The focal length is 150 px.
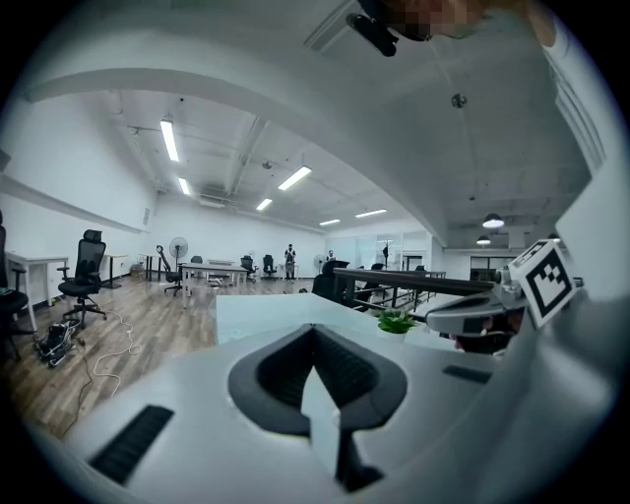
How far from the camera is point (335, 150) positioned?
1.31 meters

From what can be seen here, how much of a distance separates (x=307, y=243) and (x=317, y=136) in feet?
17.65

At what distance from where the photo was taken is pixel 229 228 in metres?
5.45

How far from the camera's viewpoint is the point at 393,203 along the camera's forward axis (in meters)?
5.49

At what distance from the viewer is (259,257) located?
6.11 metres

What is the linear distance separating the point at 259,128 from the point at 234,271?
2.84 metres

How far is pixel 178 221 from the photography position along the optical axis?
4.22 metres

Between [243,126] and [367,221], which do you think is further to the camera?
[367,221]

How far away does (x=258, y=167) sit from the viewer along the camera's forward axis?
12.595 feet

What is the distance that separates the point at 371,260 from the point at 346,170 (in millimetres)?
3374

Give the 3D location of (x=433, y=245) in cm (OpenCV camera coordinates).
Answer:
(431.0, -20.7, 450.8)

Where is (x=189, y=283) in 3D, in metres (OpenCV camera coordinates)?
(-2.694, 0.688, 2.634)

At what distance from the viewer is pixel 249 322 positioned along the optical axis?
0.60 meters

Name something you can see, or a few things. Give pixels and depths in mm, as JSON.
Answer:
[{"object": "plant", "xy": [397, 322], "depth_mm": 411}, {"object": "table", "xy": [258, 313], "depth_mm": 723}]

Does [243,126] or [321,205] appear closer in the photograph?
[243,126]

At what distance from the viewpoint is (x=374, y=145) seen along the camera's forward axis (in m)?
1.35

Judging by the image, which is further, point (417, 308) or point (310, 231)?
point (310, 231)

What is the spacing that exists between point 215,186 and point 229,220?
4.768 ft
